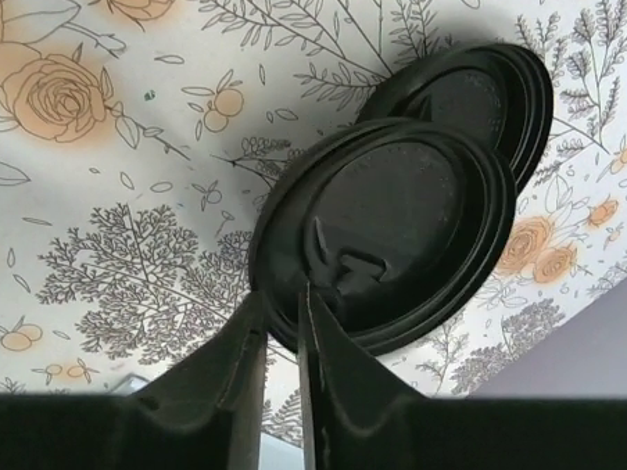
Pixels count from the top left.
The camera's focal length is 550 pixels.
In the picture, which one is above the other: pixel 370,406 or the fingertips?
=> the fingertips
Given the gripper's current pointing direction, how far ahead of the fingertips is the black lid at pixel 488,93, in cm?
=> approximately 8.9 cm
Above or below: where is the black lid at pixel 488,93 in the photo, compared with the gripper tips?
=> above
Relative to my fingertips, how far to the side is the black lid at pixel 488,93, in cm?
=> 7.6 cm to the right
